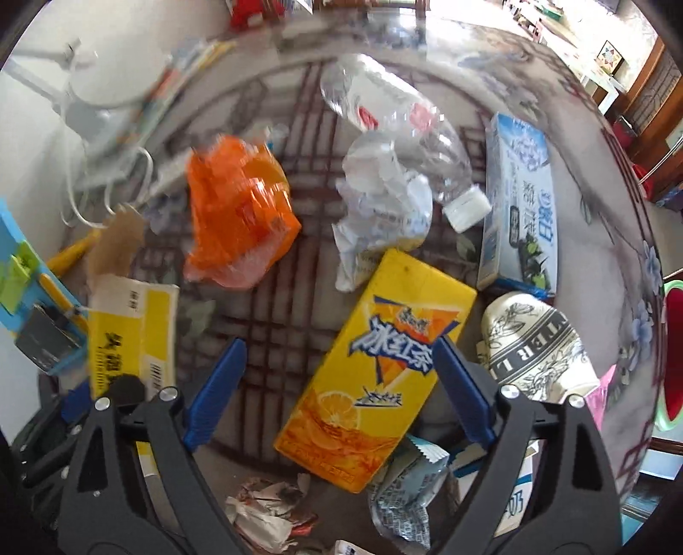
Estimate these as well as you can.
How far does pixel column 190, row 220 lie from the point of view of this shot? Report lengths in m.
~0.21 m
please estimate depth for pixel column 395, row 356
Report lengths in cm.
~12 cm
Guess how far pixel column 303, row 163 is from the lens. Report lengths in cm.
~21 cm
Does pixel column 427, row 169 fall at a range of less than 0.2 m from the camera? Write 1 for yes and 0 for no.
1
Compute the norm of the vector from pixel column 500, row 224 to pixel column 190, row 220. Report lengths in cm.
~24 cm
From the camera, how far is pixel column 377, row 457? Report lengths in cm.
~11 cm
